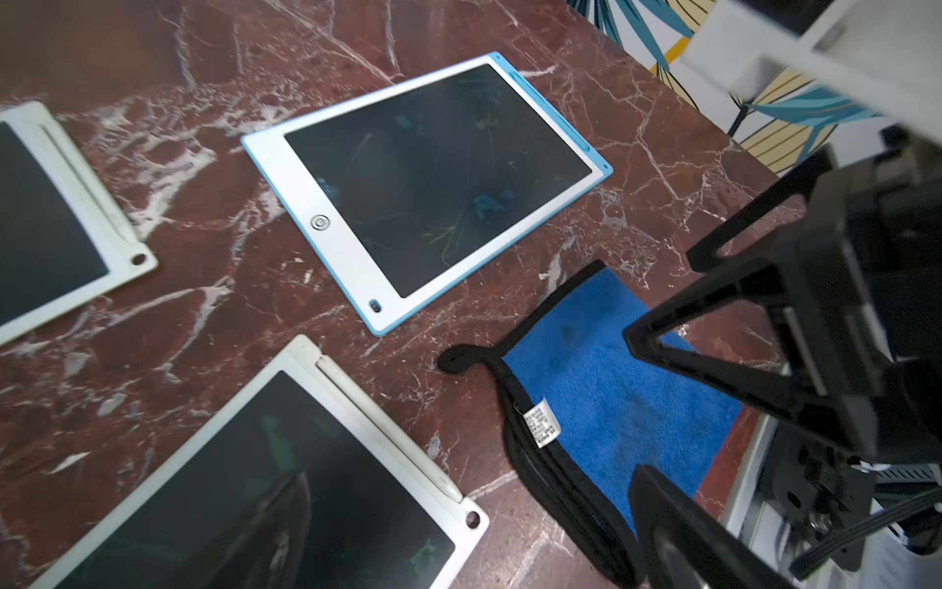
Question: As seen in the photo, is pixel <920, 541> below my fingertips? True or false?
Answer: True.

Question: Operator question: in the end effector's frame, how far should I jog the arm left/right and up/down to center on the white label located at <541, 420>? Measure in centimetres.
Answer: Right: 4.6 cm and down: 7.5 cm.

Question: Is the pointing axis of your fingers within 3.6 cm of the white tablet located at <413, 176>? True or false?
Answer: False.

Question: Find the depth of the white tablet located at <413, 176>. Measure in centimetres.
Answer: Roughly 28.3 cm.

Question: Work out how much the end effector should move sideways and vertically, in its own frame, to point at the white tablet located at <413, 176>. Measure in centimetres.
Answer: Left: 4.8 cm and up: 4.3 cm.

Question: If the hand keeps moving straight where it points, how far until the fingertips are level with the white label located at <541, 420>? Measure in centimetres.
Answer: Roughly 9.2 cm.

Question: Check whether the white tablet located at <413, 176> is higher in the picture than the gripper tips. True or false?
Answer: True.

